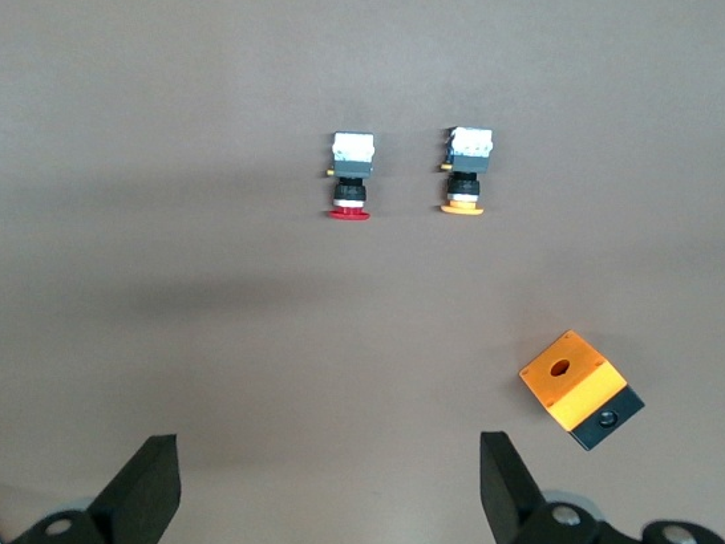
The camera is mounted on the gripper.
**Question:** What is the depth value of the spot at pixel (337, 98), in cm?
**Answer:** 45.4 centimetres

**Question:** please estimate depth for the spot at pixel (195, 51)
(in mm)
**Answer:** 434 millimetres

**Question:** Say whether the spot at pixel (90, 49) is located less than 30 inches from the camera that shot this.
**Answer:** yep

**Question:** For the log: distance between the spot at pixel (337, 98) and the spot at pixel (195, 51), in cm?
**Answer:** 12.8 centimetres

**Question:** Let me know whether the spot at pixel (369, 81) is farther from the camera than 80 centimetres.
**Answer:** nope

